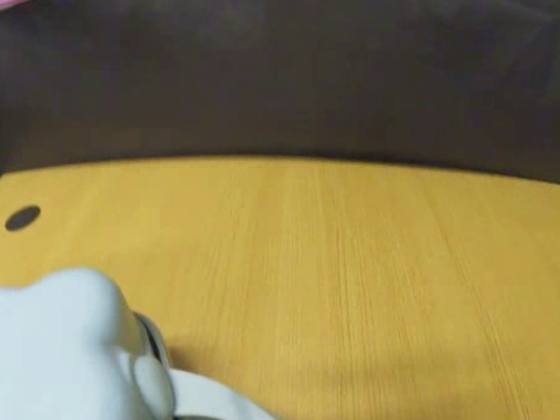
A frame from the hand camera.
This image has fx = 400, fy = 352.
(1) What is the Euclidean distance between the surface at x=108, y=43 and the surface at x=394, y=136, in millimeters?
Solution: About 391 millimeters apart.
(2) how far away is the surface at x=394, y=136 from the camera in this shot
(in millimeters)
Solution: Roughly 506 millimeters from the viewpoint.
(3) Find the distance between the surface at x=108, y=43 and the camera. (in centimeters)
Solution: Roughly 41.2 centimeters.
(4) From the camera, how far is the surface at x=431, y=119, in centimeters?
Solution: The surface at x=431, y=119 sits about 48.4 centimeters away.
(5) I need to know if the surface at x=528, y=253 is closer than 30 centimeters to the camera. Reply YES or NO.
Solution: NO
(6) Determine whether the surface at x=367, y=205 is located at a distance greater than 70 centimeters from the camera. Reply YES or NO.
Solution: NO
